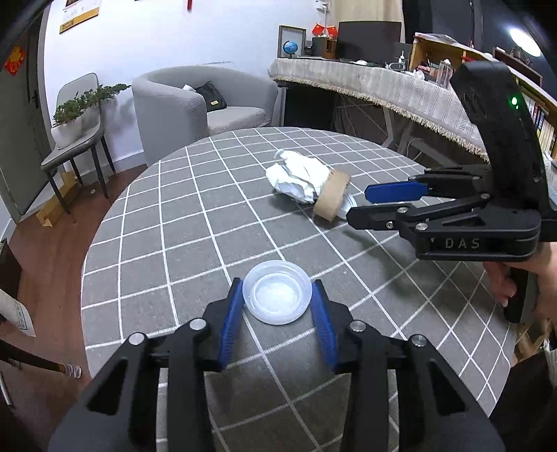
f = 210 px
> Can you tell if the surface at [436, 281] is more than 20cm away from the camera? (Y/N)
N
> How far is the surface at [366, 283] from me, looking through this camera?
That's 13.8cm.
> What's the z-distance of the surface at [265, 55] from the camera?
Roughly 120.4cm from the viewpoint.
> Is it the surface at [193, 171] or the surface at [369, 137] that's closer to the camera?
The surface at [193, 171], it seems.
